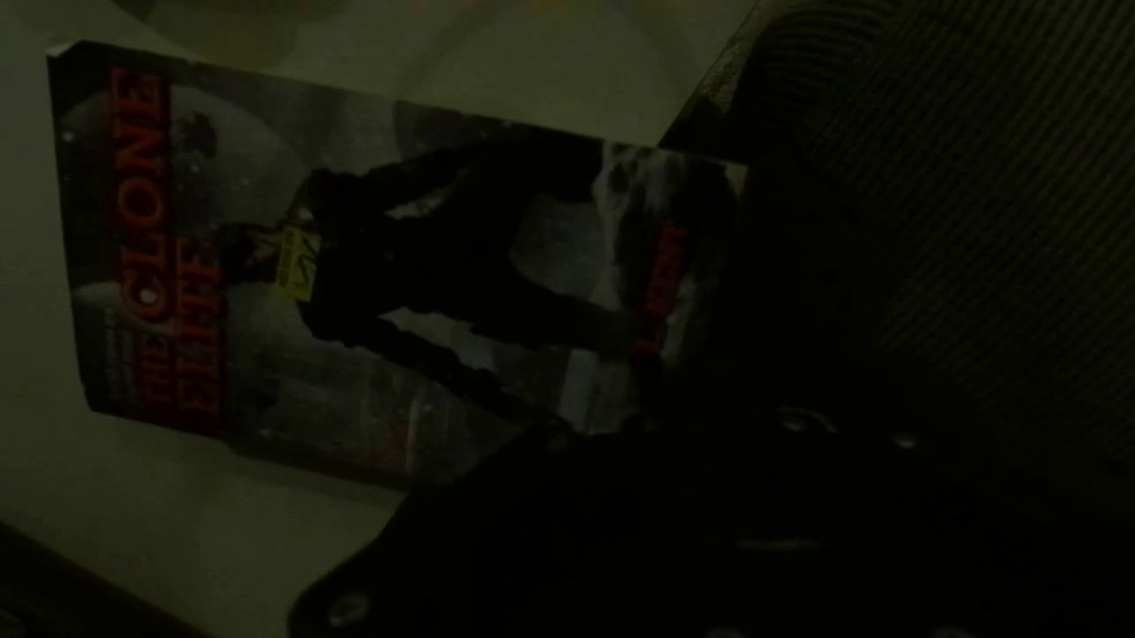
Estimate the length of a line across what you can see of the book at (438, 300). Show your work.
Actual size ≈ 17.5 cm
Edges: (64, 229), (691, 348)
Apparent size = √((691 − 64)² + (348 − 229)²) = 638 px
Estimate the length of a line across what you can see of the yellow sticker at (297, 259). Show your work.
Actual size ≈ 1.9 cm
Edges: (292, 297), (302, 231)
Apparent size = √((302 − 292)² + (297 − 231)²) = 67 px
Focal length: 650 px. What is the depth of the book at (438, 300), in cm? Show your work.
Distance from the camera = focal length × actual size / apparent size = 650 × 17.5 / 638 = 17.8 cm
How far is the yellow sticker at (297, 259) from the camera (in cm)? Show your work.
Distance from the camera = focal length × actual size / apparent size = 650 × 1.9 / 67 = 18.4 cm
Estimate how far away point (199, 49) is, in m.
0.19
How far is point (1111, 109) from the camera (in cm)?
22.5
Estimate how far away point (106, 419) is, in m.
0.23
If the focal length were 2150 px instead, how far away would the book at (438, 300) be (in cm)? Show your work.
Distance from the camera = focal length × actual size / apparent size = 2150 × 17.5 / 638 = 59.0 cm
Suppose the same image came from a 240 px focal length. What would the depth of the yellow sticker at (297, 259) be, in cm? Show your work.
Distance from the camera = focal length × actual size / apparent size = 240 × 1.9 / 67 = 6.8 cm
